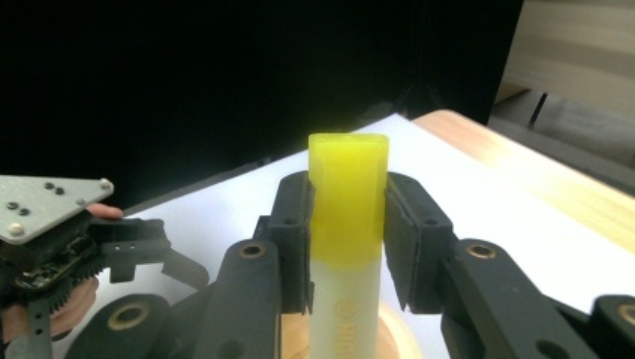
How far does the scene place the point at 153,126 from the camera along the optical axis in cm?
71.3

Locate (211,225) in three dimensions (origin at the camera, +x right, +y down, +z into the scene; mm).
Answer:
(-128, 56, 396)

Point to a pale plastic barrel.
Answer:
[348,225]

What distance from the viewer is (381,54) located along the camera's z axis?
3.200ft

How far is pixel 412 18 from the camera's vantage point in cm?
101.9

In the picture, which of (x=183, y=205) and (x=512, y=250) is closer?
(x=512, y=250)

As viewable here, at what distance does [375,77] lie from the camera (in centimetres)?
99.7

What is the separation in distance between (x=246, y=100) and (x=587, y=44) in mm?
1277

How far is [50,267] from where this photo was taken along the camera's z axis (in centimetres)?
20.7

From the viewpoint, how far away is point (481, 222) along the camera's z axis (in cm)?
33.6

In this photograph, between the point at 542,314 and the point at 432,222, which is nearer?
the point at 542,314

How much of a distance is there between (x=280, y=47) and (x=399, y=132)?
43.7 centimetres

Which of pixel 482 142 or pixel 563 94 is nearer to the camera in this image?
pixel 482 142

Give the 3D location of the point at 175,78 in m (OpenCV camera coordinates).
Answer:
(-0.299, -0.214, 0.688)

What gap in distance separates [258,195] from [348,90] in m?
0.621

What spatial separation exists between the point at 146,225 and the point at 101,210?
1.35 inches

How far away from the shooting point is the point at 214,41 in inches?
27.44

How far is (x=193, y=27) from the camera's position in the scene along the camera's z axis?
662mm
